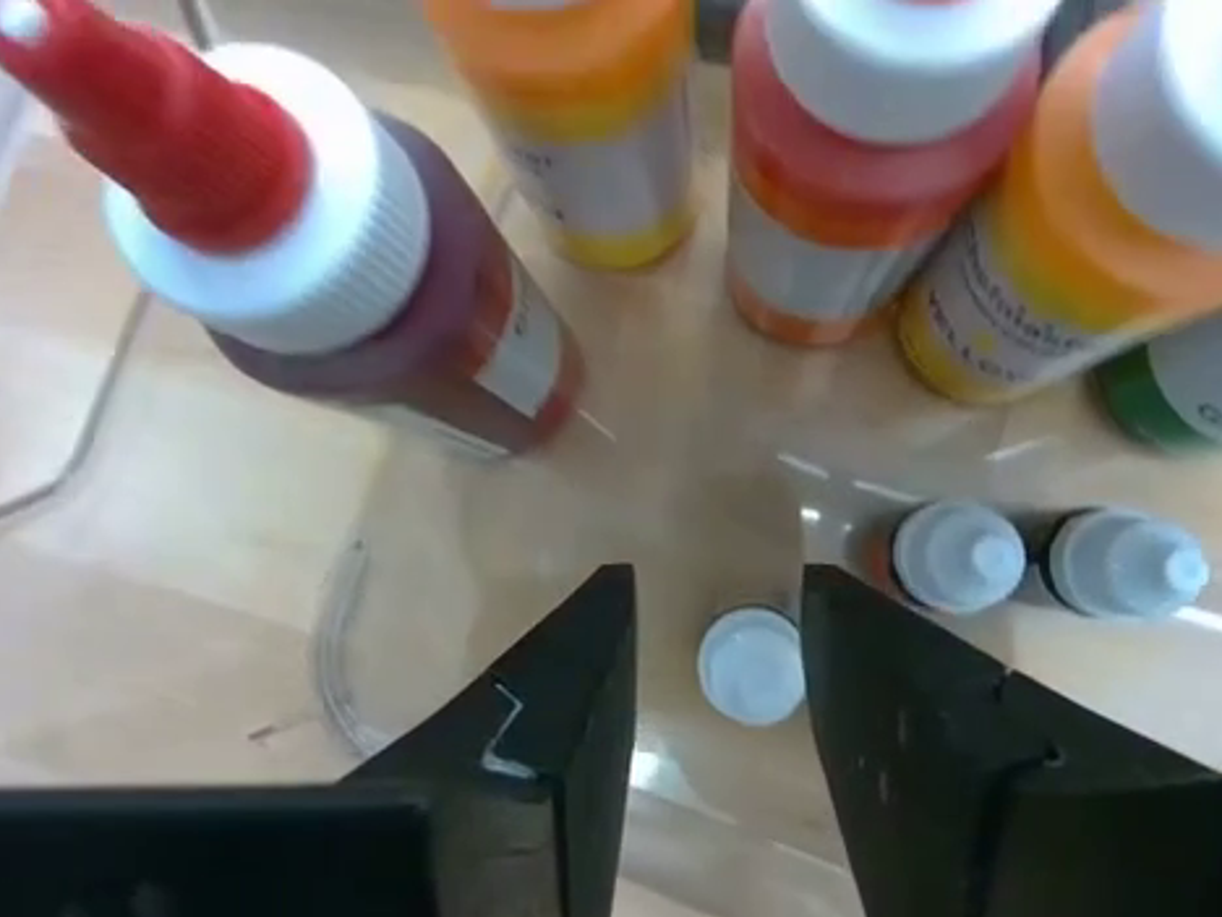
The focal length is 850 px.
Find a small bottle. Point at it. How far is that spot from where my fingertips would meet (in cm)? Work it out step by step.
Where the fingertips would meet: at (734, 612), depth ≈ 10.9 cm
Small bottle: at (1118, 565), depth ≈ 12.6 cm
Ahead = object depth − fingertip depth = 12.6 − 10.9 = 1.7 cm
Right of the fingertips ≈ 5.9 cm
Down from the fingertips ≈ -0.4 cm
Total distance = √(ahead² + right² + down²) = √(1.7² + 5.9² + (-0.4)²) = 6.2 cm
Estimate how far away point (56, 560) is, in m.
0.183
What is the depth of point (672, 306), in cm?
17.8
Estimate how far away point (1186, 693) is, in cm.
16.4
